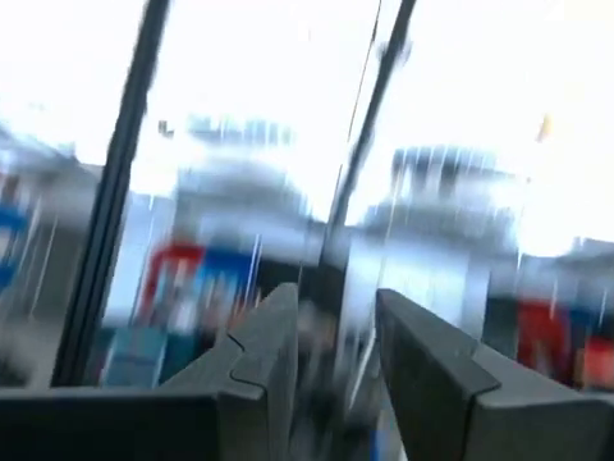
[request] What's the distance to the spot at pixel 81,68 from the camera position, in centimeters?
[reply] Around 196.6 cm.
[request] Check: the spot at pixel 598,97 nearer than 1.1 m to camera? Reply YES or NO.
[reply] NO.
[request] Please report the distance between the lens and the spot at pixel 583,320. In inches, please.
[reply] Around 132.2 in.
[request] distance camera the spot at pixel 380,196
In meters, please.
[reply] Around 2.662 m.
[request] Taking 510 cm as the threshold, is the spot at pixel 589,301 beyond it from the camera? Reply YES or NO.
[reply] NO.
